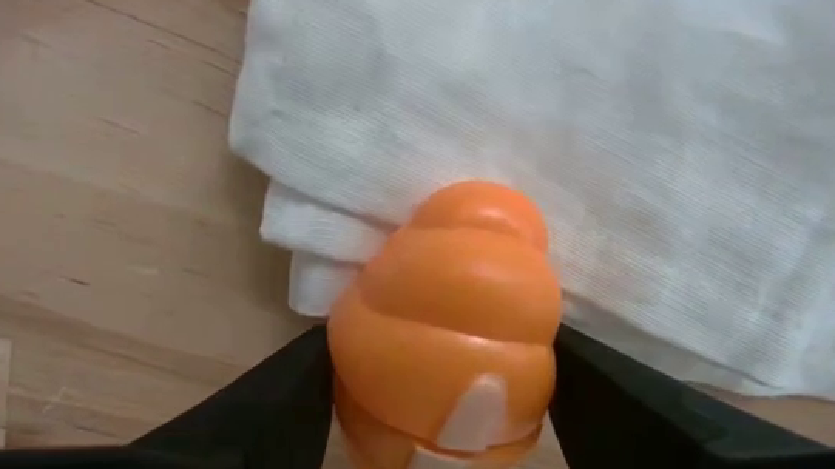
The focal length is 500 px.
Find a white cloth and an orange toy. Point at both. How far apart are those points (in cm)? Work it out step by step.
White cloth: at (590, 150), depth: about 9.7 cm
Orange toy: at (445, 350), depth: about 8.1 cm
Gap in the image plane: about 4.7 cm
Depth gap = 9.7 - 8.1 = 1.6 cm
Distance = sqrt(gap in the image plane^2 + depth gap^2) = sqrt(4.7^2 + 1.6^2) = 5.0 cm
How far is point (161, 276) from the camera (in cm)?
11.5
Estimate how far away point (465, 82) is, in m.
0.091
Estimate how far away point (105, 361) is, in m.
0.122
